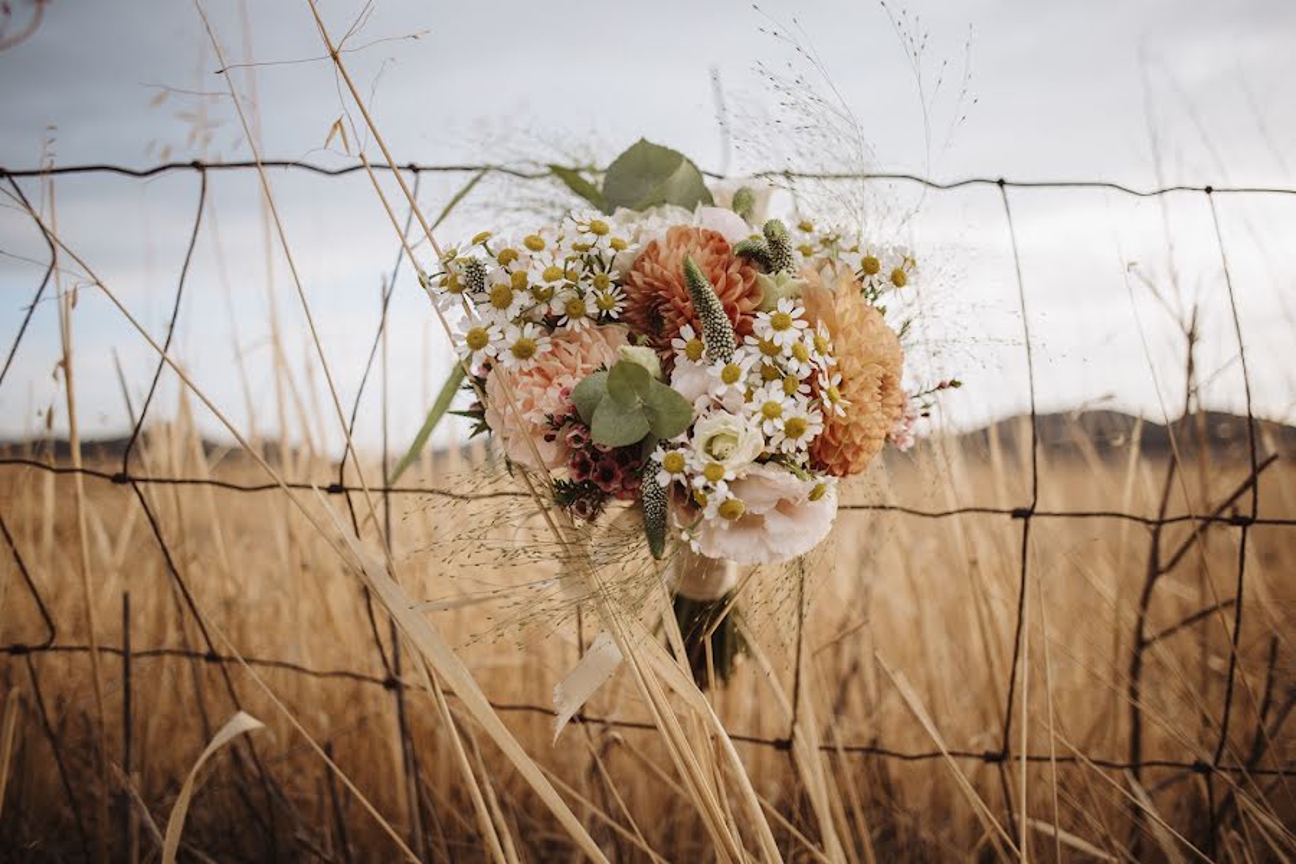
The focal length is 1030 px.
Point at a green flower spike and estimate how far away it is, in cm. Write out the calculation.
Position in the image: (710, 314)
Edges: (687, 255), (727, 362)
Size in the image = sqrt((727 - 687)^2 + (362 - 255)^2) = 114 px
Physical size: about 5.8 cm
Depth = focal length * physical size / size in the image = 1030 * 5.8 / 114 = 52.4 cm
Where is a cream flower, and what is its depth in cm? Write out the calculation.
Position in the image: (769, 519)
Edges: (693, 549), (835, 493)
Size in the image = sqrt((835 - 693)^2 + (549 - 493)^2) = 153 px
Physical size: about 8.0 cm
Depth = focal length * physical size / size in the image = 1030 * 8.0 / 153 = 53.9 cm
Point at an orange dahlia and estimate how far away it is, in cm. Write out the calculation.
Position in the image: (857, 375)
Edges: (848, 275), (863, 470)
Size in the image = sqrt((863 - 848)^2 + (470 - 275)^2) = 196 px
Physical size: about 10.4 cm
Depth = focal length * physical size / size in the image = 1030 * 10.4 / 196 = 54.7 cm
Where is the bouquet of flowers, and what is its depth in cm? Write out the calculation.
Position in the image: (684, 362)
Edges: (442, 262), (905, 444)
Size in the image = sqrt((905 - 442)^2 + (444 - 262)^2) = 497 px
Physical size: about 26.4 cm
Depth = focal length * physical size / size in the image = 1030 * 26.4 / 497 = 54.7 cm
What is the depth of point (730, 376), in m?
0.516
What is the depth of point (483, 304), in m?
0.563
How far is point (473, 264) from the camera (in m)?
0.568
